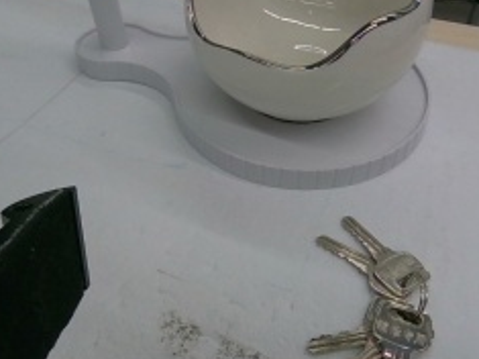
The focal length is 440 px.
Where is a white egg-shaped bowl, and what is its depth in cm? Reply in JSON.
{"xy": [310, 9], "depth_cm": 28.8}
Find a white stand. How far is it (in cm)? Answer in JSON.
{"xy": [329, 154], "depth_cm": 25.0}
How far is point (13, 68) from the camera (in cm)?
32.5
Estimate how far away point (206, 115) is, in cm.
27.3
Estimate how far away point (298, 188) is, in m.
0.249
